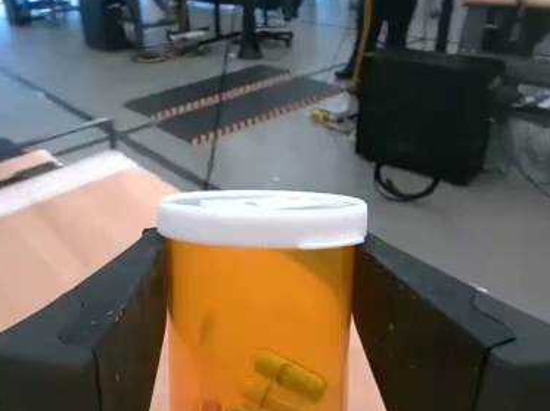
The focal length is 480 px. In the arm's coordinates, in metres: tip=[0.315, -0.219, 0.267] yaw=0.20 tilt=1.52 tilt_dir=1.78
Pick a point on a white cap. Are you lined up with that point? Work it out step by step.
White cap: at (248, 220)
Going straight down, the gripper lands at: (264, 246)
Offset right in the image ≈ -0.004 m
Offset up in the image ≈ -0.018 m (measured in the arm's xy plane; from this camera angle, the point appears above the landing spot)
Image right, in the arm's axes = (cos(yaw), sin(yaw)) = (cos(0.20), sin(0.20)) = (0.980, 0.199)
Image up, in the arm's axes = (-sin(yaw), cos(yaw)) = (-0.199, 0.980)
Move = offset right · image right + offset up · image up = -0.004 · (0.980, 0.199) + (-0.018) · (-0.199, 0.980) = (0.000, -0.018) m
Target = tip + move = (0.315, -0.219) + (0.000, -0.018) = (0.315, -0.237) m
Distance to move = √(0.000² + (-0.018)²) = 0.018 m
Lined up (within 0.02 m)? 0.018 < 0.02, so yes
